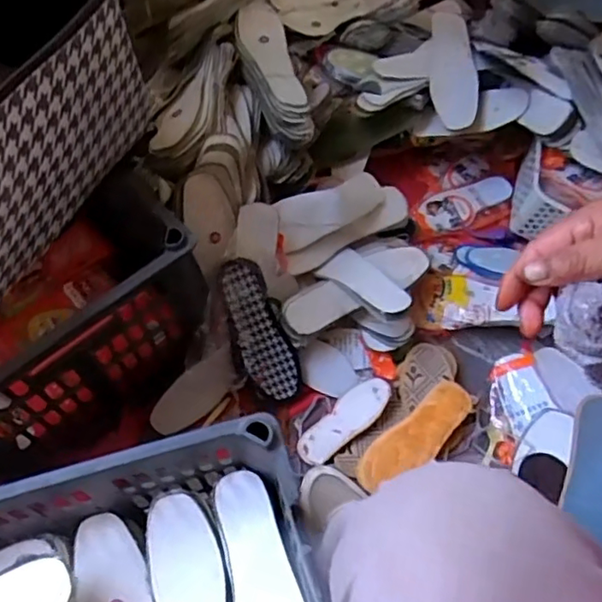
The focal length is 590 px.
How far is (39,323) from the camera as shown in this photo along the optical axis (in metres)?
0.806

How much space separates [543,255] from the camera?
0.370 meters

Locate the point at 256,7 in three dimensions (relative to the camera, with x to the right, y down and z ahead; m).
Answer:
(-0.072, -0.461, 0.948)

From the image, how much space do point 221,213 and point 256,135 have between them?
0.165 m

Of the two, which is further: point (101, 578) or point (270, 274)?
point (270, 274)

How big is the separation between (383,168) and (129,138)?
50.9 centimetres

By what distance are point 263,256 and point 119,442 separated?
0.315 m

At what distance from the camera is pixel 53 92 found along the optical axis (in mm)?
531

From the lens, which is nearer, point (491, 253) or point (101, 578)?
point (101, 578)

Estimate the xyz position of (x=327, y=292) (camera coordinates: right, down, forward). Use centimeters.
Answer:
(3.6, -1.0, 81.7)

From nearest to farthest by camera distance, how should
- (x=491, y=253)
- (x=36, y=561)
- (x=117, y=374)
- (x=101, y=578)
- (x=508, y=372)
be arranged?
(x=36, y=561) → (x=101, y=578) → (x=117, y=374) → (x=508, y=372) → (x=491, y=253)

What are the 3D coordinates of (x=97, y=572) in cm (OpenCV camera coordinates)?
(-19.9, 26.6, 55.3)

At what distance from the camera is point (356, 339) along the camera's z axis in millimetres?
849

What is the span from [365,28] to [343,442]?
2.177 ft

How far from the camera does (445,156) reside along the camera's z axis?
1.070 metres

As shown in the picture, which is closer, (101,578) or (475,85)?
(101,578)

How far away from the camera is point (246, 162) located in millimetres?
807

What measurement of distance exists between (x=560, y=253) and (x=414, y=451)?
45.9cm

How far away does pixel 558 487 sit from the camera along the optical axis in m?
0.728

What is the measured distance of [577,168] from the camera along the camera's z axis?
35.26 inches

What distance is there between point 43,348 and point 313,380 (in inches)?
14.73

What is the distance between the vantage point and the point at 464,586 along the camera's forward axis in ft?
0.873

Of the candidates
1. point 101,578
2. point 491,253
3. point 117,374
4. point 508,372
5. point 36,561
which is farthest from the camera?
point 491,253
